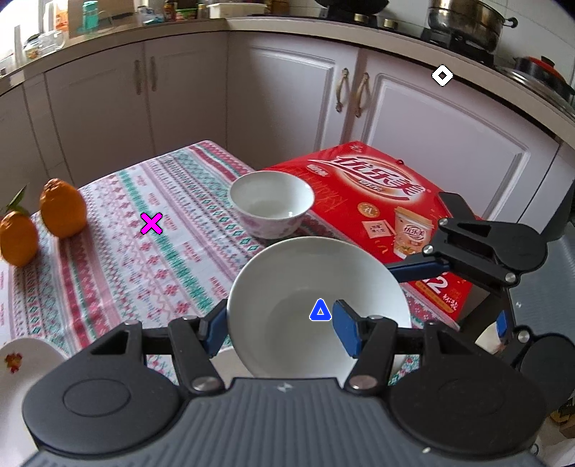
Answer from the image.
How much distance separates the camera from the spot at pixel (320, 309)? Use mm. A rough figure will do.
171 mm, roughly.
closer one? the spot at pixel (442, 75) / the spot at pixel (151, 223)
I'd say the spot at pixel (151, 223).
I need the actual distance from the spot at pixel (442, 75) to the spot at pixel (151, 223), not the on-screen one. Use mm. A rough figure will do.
About 694 mm, straight-line.
